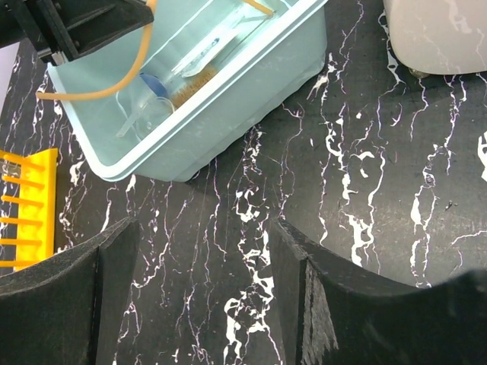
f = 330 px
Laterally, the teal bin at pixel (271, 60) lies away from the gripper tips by 6.0 cm to the right.
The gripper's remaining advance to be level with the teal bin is 20.5 cm.
